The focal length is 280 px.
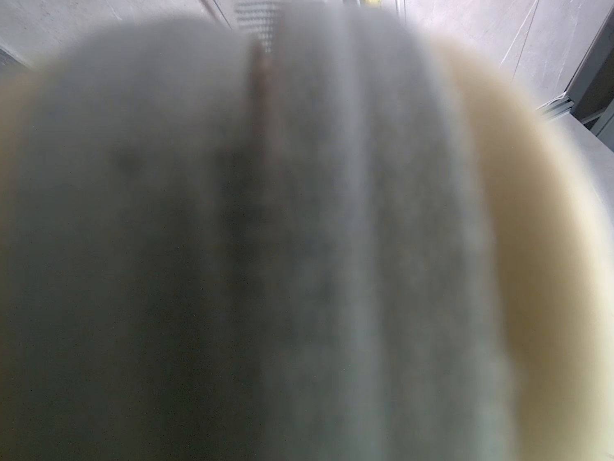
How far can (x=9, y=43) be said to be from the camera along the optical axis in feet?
1.040

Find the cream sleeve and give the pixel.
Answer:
(543, 258)

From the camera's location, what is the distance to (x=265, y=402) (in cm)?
5.0

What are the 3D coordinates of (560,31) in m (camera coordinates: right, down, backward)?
(0.551, -0.405, -0.557)

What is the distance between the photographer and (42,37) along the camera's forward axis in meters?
0.324

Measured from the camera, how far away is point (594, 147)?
700 mm

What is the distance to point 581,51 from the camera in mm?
629

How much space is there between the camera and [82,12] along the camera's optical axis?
1.042 ft

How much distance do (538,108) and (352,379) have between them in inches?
40.96

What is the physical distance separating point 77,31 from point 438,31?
1.779 ft

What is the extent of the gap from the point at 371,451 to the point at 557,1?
789 mm

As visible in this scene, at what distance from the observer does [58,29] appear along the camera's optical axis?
1.058 feet

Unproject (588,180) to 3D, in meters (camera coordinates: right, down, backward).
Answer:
(0.734, -0.121, -0.684)

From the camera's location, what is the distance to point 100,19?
1.071ft

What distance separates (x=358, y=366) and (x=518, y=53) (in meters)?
0.794
